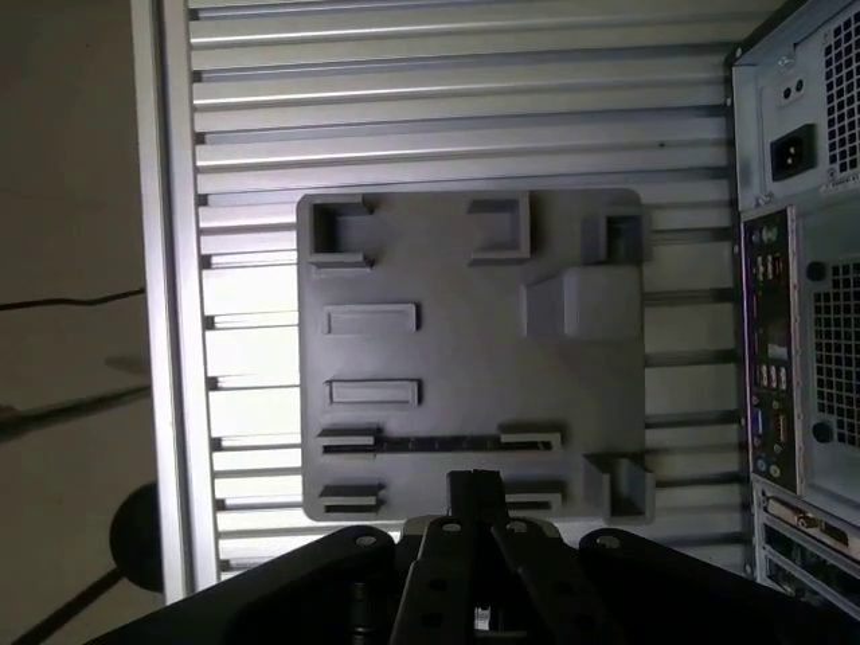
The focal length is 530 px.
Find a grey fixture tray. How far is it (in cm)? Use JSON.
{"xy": [470, 335], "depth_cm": 33.2}
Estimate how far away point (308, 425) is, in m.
0.333
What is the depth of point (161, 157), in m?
0.341
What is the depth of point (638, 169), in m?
0.338
